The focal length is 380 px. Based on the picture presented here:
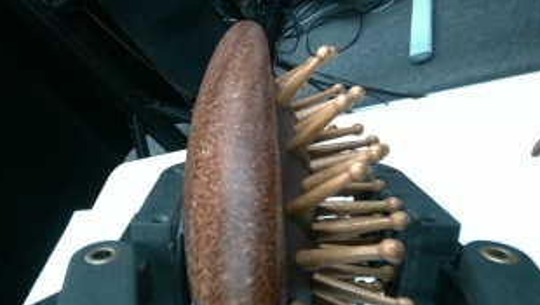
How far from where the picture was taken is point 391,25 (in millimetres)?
1462

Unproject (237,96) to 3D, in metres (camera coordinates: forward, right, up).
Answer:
(0.070, -0.006, 0.010)

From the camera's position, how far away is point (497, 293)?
0.062 m

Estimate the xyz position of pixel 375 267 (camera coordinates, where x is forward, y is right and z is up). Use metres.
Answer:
(0.082, 0.023, -0.025)

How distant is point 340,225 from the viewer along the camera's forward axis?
0.082 m

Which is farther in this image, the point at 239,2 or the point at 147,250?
the point at 239,2

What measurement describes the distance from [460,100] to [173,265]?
1.088 ft

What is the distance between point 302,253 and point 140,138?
5.047 ft

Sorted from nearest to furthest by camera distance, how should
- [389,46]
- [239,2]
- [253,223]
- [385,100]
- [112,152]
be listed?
1. [253,223]
2. [385,100]
3. [389,46]
4. [112,152]
5. [239,2]

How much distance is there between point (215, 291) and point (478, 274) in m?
0.046

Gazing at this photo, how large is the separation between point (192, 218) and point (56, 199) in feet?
4.730

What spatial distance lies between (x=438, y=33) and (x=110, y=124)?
1283 millimetres

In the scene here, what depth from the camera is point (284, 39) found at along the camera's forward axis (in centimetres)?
179.5

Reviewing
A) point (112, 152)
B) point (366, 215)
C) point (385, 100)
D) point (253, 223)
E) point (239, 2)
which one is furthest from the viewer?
point (239, 2)

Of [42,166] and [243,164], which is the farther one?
[42,166]

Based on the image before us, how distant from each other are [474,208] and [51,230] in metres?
1.359

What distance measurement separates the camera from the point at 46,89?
1.302 meters

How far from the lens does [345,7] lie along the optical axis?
1.699 metres

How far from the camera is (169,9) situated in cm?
138.0

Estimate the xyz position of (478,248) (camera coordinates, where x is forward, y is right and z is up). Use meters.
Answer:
(0.075, 0.040, -0.019)

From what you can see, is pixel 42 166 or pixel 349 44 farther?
pixel 349 44

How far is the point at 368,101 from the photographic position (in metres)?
1.269

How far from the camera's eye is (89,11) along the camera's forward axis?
4.179 feet
